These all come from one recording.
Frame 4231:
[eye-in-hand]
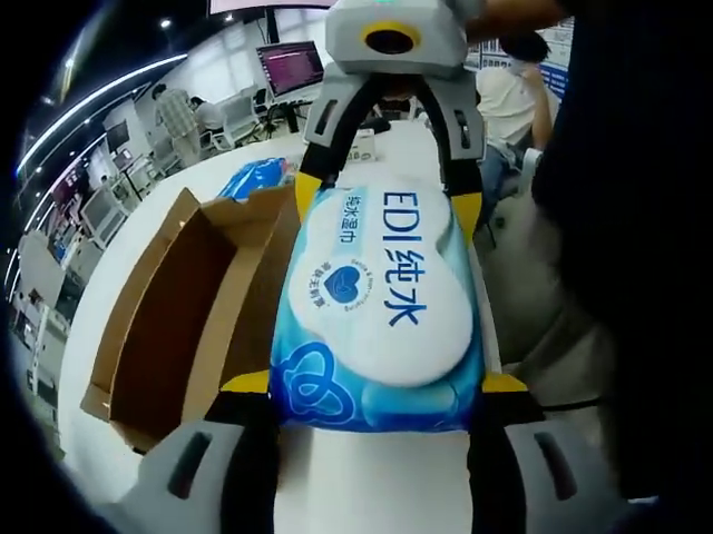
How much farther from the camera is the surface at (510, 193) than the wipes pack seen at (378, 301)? 69.9 centimeters behind.
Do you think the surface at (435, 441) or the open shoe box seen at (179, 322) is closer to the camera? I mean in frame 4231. I'd say the surface at (435, 441).
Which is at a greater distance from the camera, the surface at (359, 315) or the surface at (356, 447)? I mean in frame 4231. The more distant is the surface at (356, 447).
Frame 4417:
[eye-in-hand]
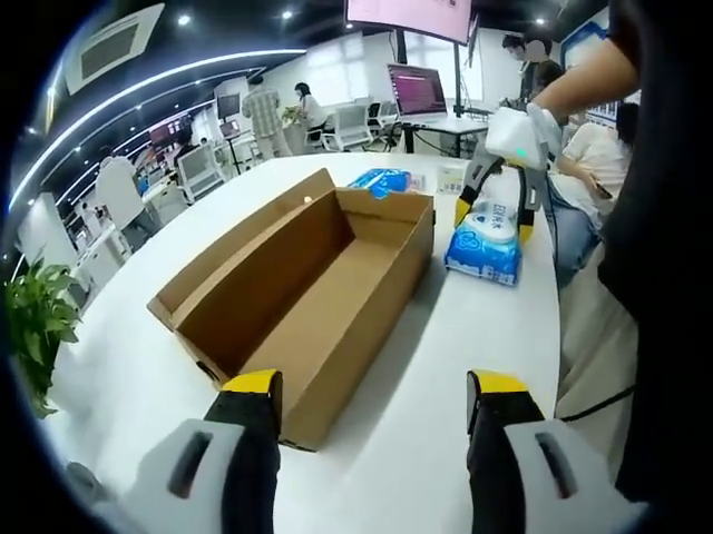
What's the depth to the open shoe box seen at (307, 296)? I'd say 30.1 centimeters.
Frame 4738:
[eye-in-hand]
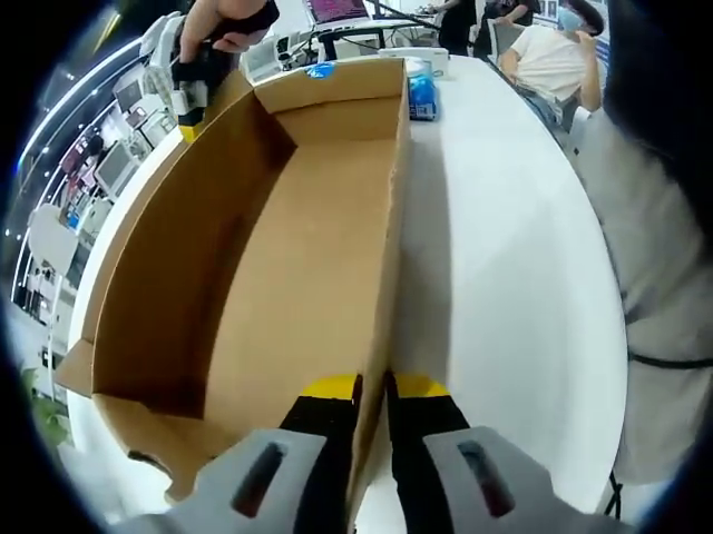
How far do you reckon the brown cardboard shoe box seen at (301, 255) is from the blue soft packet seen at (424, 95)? They're about 21.1 centimeters apart.
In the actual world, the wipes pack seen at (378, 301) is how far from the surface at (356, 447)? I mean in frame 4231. Best guess: 14.7 centimeters.
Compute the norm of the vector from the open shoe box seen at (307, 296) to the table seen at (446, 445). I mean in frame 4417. approx 23.9 centimeters
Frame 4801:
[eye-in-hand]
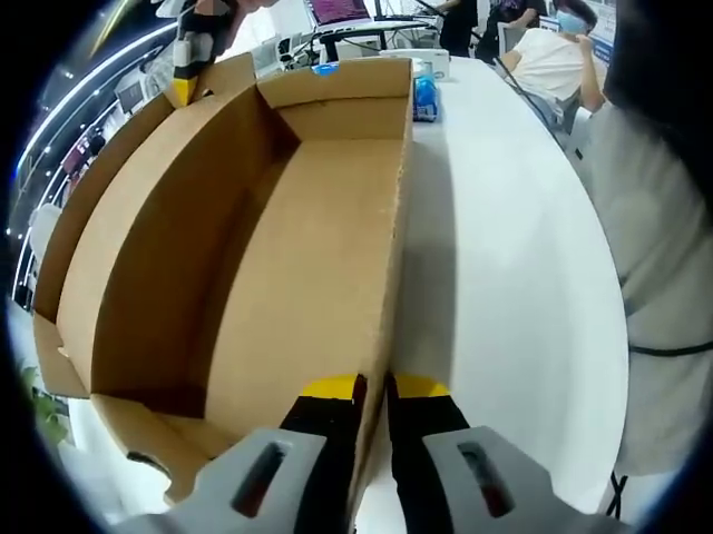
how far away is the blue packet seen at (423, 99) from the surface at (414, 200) Around 13.5 centimeters, point to point.
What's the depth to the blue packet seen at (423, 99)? Its depth is about 20.1 centimeters.
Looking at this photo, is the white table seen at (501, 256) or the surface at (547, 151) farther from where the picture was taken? The surface at (547, 151) is further.
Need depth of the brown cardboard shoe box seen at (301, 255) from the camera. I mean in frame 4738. Close to 16.3 centimeters.
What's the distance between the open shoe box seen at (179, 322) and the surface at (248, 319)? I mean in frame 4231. That's roughly 15.1 centimeters.
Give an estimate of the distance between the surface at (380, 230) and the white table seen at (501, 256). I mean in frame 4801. Close to 8.7 centimeters.
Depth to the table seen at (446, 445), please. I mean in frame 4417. Looks like 15.4 centimeters.
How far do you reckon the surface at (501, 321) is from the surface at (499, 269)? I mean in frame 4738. About 3.5 centimeters, straight-line.
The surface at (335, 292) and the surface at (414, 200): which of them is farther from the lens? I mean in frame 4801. The more distant is the surface at (414, 200).
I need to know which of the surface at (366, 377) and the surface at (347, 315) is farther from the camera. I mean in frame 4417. The farther one is the surface at (347, 315).
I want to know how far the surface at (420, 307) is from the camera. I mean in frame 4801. About 13.8 centimeters.
